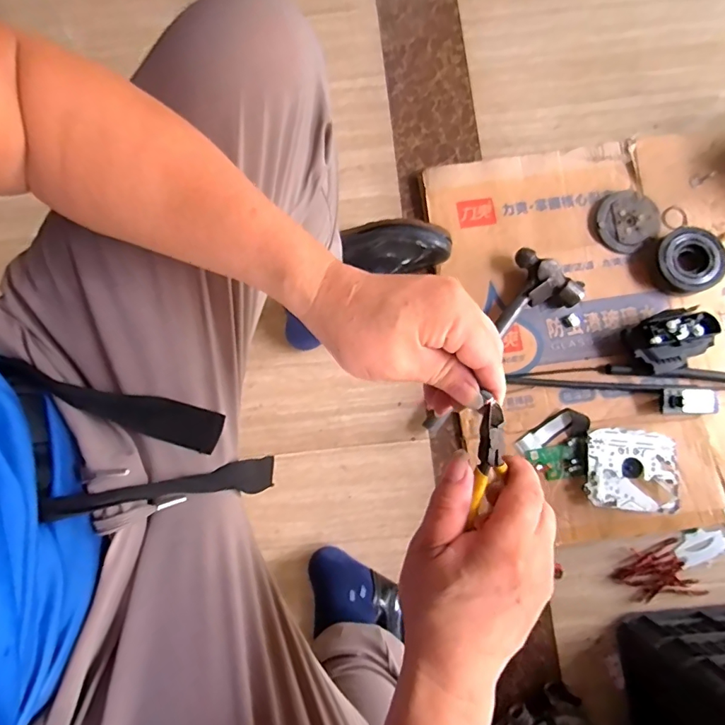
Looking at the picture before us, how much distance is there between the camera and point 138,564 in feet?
1.072

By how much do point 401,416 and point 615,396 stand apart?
0.335 m

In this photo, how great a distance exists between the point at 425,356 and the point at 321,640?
0.430m

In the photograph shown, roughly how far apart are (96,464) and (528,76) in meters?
0.931

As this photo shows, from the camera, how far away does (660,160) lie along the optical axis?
77.9 centimetres

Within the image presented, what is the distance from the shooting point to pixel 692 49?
0.830 m

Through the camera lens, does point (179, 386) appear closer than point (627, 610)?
Yes

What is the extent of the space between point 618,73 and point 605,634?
951mm

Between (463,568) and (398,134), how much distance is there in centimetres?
78.0

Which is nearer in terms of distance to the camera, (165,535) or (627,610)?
(165,535)

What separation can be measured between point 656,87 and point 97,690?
114.1cm

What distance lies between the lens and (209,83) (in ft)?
1.061

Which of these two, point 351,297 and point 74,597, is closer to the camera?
point 351,297

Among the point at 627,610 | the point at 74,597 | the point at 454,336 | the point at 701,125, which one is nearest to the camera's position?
the point at 454,336

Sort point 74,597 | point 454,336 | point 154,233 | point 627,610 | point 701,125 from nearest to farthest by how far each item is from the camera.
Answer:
1. point 454,336
2. point 154,233
3. point 74,597
4. point 627,610
5. point 701,125

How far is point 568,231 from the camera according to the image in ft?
2.500

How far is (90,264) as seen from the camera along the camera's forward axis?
1.121 ft

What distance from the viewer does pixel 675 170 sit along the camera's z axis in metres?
0.777

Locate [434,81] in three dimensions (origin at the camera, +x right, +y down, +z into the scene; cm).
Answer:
(13.3, -51.8, 83.9)

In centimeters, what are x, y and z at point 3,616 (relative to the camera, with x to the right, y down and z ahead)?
(-18.5, 13.1, 23.5)

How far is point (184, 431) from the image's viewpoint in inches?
13.74

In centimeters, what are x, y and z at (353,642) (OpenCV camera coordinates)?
(-1.0, 30.8, 50.0)

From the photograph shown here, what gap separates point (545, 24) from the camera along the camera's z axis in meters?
0.858
